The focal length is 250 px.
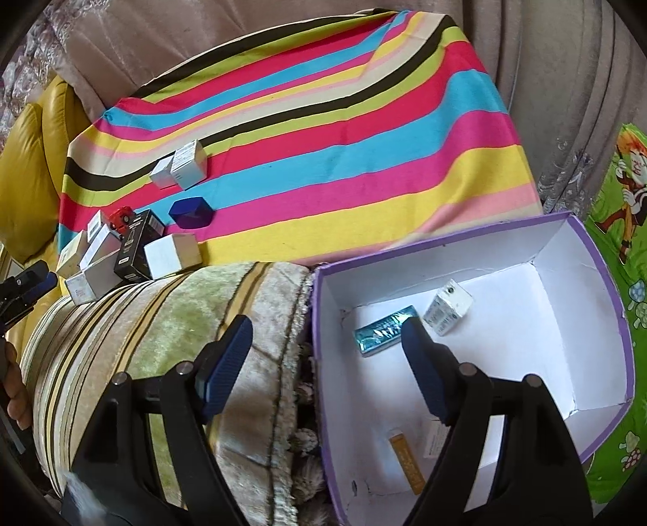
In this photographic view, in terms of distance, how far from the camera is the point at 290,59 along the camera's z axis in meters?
0.481

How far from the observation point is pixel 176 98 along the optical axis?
516mm

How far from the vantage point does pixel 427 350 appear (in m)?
0.085

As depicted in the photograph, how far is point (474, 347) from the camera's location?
23.3cm

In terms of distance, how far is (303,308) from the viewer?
18.2 centimetres

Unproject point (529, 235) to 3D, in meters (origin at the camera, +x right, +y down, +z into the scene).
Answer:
(0.220, -0.018, 0.204)

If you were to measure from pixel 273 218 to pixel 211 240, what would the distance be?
0.073 meters

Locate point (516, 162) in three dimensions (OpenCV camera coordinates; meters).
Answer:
(0.201, -0.095, 0.195)

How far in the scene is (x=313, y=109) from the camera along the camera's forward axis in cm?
36.2

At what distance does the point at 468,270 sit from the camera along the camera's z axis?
0.253 m

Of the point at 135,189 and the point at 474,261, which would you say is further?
the point at 135,189

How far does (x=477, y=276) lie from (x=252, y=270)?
263 millimetres

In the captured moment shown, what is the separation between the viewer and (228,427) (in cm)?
9.4

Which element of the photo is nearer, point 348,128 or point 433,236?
point 433,236

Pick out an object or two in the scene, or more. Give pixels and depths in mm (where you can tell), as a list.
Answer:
- purple-rimmed white box (606, 291)
- green cartoon mat (623, 202)
- small white carton (447, 307): 205 mm
- teal packet (382, 329): 238 mm
- orange stick (406, 459): 167 mm
- striped plush armrest (162, 331): 127 mm

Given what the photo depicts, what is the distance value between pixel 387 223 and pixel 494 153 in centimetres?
13.5

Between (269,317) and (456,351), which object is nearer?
(269,317)

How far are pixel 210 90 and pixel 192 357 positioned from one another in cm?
68.0
